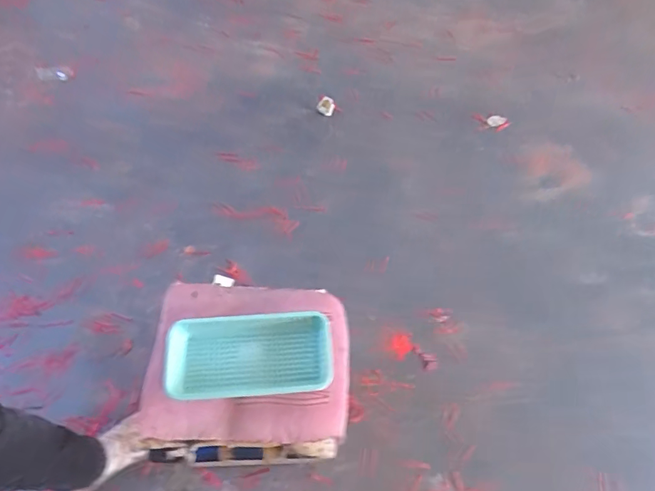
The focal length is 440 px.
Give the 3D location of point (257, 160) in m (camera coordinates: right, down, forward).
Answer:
(-0.205, -0.249, 1.289)

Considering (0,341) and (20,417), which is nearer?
(20,417)

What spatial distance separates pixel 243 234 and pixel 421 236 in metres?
0.469

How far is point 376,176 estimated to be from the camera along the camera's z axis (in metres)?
1.293

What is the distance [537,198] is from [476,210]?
0.191 m

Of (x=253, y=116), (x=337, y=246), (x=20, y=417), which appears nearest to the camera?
(x=20, y=417)

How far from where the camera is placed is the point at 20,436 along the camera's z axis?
69.8cm

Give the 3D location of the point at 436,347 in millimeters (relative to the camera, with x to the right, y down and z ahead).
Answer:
(263, 246, 1067)

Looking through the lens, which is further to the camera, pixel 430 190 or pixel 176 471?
pixel 430 190

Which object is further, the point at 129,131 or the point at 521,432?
the point at 129,131

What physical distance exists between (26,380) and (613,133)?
1.780m

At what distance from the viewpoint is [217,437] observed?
0.724 m

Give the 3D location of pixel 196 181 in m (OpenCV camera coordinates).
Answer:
(-0.381, -0.187, 1.292)

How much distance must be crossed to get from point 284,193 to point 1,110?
1051mm

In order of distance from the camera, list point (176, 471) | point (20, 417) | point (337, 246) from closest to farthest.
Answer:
point (20, 417) → point (176, 471) → point (337, 246)

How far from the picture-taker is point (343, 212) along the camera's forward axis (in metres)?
1.215

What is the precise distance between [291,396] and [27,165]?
1.213 metres

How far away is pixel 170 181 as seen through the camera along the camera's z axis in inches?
51.75

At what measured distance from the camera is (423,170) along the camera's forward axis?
4.199ft

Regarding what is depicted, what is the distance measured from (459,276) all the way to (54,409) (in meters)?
0.997

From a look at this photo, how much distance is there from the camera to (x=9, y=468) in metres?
0.702

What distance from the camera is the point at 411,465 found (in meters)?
0.958

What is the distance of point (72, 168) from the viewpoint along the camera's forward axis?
1.370 m
